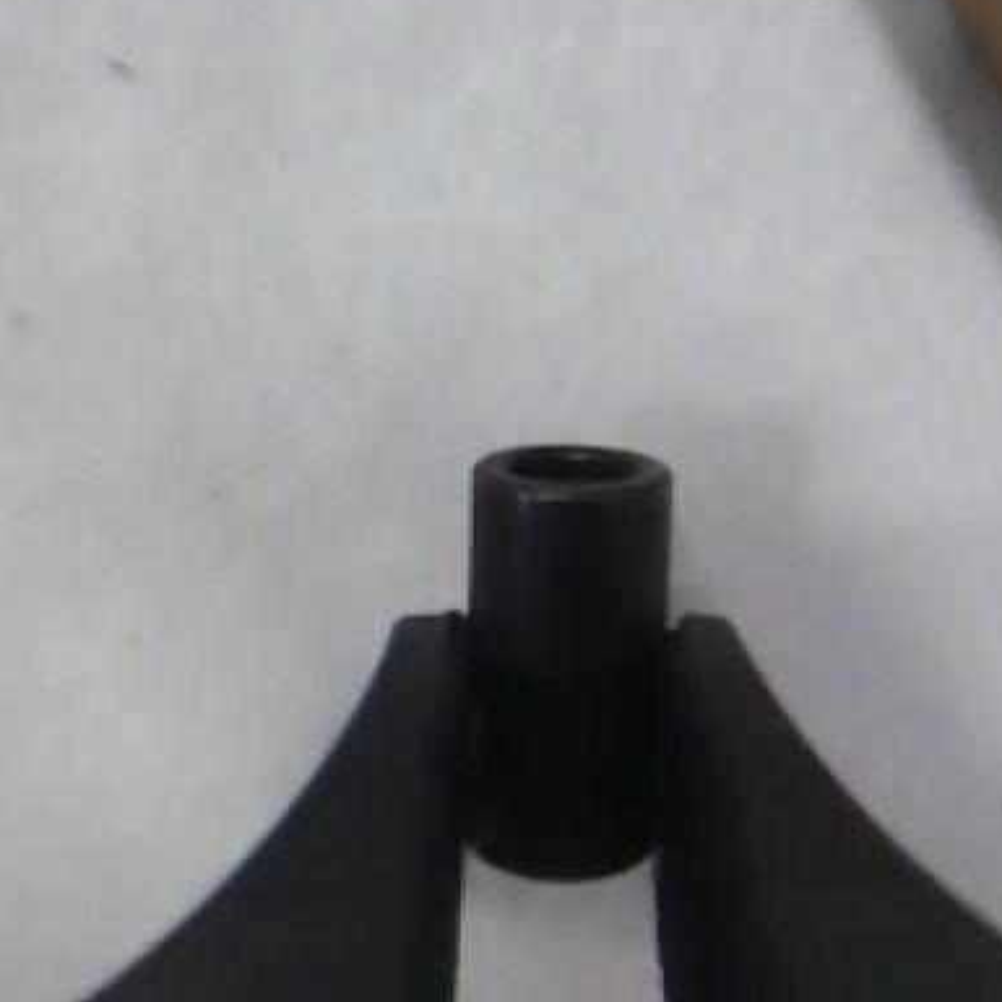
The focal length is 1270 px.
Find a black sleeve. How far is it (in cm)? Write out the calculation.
Location: (566, 589)
Endpoints: (563, 878), (572, 446)
Size in pixels = sqrt((572 - 563)**2 + (878 - 446)**2) = 432 px
True size ~ 3.7 cm
Depth = focal length * true size / size in pixels = 1270 * 3.7 / 432 = 10.9 cm
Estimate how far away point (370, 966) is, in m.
0.064
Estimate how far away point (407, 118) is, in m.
0.151
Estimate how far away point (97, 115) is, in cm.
15.2
